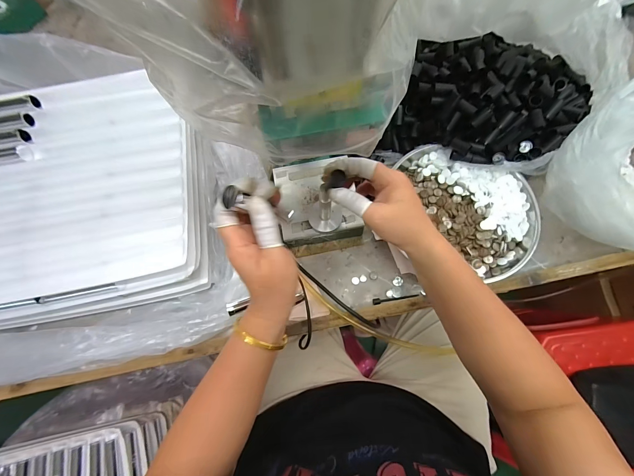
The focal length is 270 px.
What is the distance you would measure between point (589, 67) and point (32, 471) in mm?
1110

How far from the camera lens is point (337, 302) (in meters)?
0.384

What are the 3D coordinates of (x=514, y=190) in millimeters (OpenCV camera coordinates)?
(308, -73, 421)

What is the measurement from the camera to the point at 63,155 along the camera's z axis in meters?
0.388

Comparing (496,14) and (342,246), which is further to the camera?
(342,246)

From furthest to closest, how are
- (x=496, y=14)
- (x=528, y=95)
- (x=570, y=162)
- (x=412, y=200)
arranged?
1. (x=528, y=95)
2. (x=570, y=162)
3. (x=496, y=14)
4. (x=412, y=200)

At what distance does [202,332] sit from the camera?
1.202ft

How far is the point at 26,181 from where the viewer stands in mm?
366

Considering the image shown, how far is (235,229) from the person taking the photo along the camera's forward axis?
0.241m

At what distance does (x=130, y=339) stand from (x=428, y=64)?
603mm

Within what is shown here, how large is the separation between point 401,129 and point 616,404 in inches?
24.03

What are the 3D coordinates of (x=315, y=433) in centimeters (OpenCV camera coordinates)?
(-0.2, 22.0, 30.5)

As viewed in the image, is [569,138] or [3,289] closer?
[3,289]

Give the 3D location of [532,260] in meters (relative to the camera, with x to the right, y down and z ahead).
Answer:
(0.335, 0.036, 0.420)

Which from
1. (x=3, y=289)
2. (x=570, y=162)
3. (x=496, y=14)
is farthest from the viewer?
(x=570, y=162)

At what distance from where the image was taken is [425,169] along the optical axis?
436 mm

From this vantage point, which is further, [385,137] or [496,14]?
[385,137]

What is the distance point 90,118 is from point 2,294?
0.863ft

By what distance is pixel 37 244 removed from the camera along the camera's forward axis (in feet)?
1.153

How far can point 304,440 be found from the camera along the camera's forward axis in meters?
0.296

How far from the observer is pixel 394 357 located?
492 mm

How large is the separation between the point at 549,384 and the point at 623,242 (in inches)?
10.30

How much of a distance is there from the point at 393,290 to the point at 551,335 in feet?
1.315
